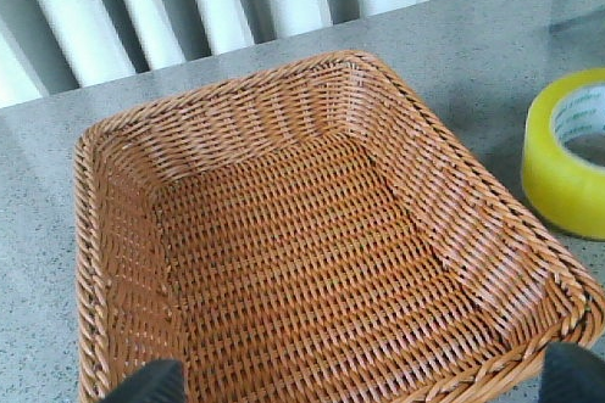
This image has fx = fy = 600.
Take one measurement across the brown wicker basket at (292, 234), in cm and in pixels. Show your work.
Actual size ≈ 23.9 cm
Opposite edges: (81, 354), (491, 176)
Size in the image = √((491 − 81)² + (354 − 176)²) = 447 px
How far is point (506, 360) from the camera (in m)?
0.26
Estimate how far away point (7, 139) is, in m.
0.59
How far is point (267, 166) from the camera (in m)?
0.48
